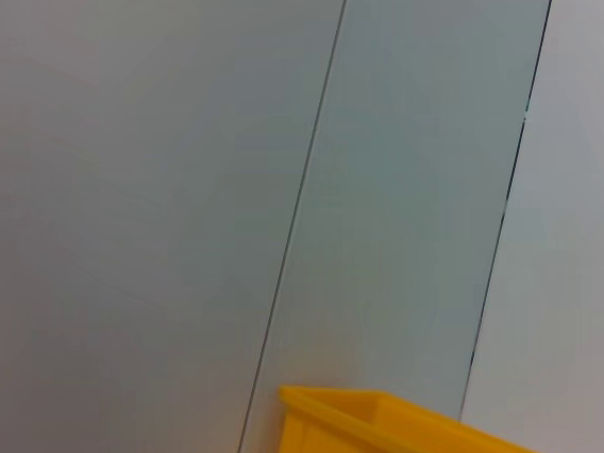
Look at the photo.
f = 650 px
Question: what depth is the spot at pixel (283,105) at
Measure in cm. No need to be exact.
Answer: 51

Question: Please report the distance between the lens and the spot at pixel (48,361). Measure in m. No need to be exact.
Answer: 0.39

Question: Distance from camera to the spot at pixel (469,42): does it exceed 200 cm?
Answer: No

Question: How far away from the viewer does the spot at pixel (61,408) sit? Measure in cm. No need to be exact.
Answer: 40

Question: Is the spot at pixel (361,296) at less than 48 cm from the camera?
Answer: No

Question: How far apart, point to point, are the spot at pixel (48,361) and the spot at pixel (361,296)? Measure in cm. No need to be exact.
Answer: 31

